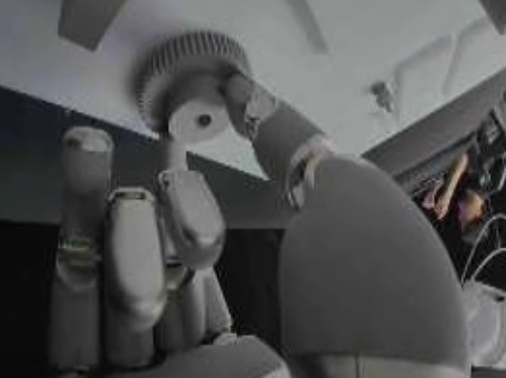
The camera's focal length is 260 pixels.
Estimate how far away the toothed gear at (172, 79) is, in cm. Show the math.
Actual size ≈ 4.8 cm
Opposite edges: (138, 103), (233, 39)
Apparent size = √((233 - 138)² + (103 - 39)²) = 115 px
Distance from the camera = focal length × actual size / apparent size = 260 × 4.8 / 115 = 10.9 cm
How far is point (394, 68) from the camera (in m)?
0.175
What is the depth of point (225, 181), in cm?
28.1
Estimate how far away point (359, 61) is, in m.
0.156
